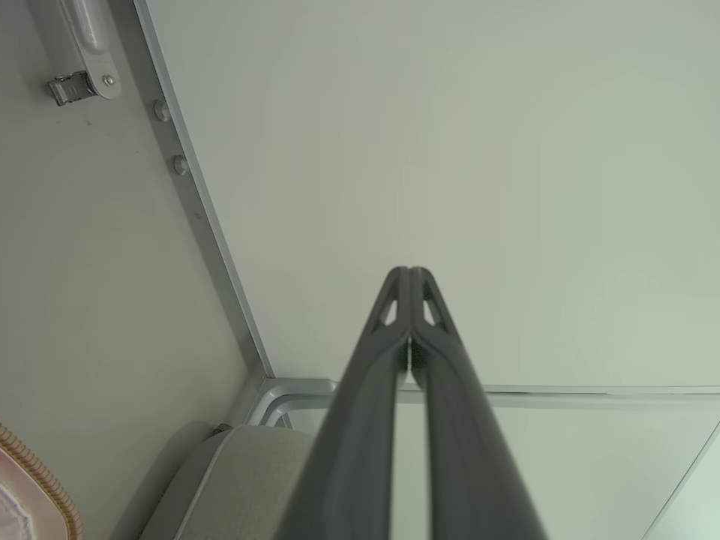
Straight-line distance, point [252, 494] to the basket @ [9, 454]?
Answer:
0.368 m
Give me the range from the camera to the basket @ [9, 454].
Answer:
0.339 m
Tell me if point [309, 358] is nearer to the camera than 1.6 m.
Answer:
yes
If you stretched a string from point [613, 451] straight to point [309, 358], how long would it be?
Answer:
0.826 m
